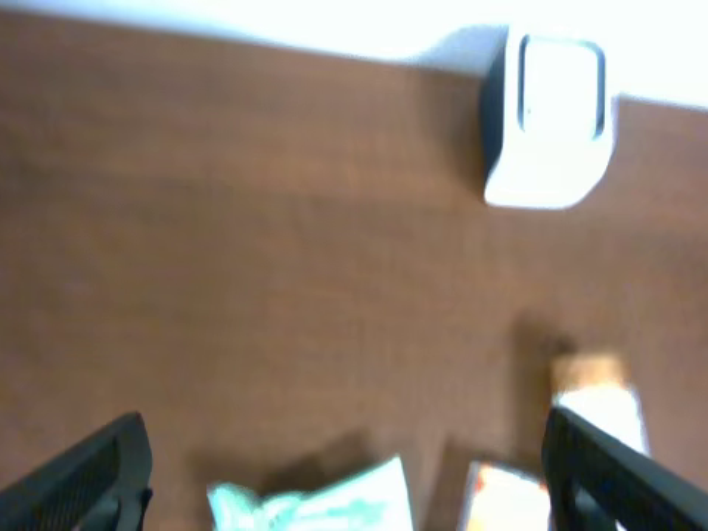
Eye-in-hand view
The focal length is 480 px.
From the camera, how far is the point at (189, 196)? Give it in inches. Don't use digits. Fifteen inches.
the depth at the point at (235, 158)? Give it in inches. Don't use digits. Sixteen inches.
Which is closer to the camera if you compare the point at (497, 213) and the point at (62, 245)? The point at (62, 245).
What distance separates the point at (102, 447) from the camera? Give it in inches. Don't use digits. Three inches.
